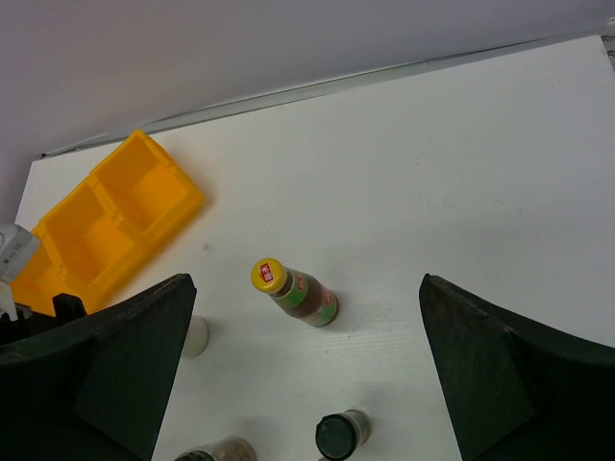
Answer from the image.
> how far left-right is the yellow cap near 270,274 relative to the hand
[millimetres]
32 millimetres left
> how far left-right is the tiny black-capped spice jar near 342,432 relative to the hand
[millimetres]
37 millimetres right
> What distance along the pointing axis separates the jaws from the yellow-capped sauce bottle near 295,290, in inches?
4.8 inches
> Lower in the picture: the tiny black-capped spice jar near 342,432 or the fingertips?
the tiny black-capped spice jar near 342,432
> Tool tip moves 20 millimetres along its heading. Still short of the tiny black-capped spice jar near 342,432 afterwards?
no
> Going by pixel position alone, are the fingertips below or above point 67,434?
above
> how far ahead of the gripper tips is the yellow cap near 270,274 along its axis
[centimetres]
11.9 centimetres
